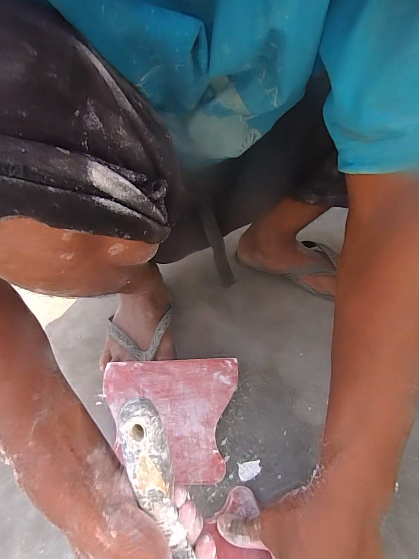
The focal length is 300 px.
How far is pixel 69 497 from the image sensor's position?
0.645 ft

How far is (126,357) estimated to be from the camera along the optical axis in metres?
0.41

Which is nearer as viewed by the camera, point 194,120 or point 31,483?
point 31,483

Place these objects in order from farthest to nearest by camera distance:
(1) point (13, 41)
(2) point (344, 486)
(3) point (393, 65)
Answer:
(2) point (344, 486), (3) point (393, 65), (1) point (13, 41)

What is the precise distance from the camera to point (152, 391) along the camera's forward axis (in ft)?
1.22

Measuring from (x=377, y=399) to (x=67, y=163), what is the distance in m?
0.23

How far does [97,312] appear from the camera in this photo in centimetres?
51.5

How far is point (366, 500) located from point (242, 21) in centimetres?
31.3

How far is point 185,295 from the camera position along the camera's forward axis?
20.95 inches

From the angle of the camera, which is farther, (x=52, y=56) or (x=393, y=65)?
(x=393, y=65)

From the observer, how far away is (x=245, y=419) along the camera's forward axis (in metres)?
0.36

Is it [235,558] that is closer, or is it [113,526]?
[113,526]

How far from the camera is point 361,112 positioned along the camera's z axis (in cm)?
16.9

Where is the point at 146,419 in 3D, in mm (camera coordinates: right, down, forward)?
(-44, 98, 213)

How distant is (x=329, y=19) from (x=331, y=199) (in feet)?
0.87

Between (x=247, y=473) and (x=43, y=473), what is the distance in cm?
20.5

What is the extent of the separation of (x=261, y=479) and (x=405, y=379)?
19.6cm

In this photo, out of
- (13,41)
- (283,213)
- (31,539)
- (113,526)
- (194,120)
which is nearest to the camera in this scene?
(13,41)

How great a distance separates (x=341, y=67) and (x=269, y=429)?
0.34 m

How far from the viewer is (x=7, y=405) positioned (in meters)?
0.21

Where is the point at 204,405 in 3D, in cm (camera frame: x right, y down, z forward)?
(-0.6, 14.8, 35.6)

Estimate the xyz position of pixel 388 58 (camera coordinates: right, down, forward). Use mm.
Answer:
(91, -113, 155)

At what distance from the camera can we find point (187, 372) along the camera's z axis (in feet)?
1.25
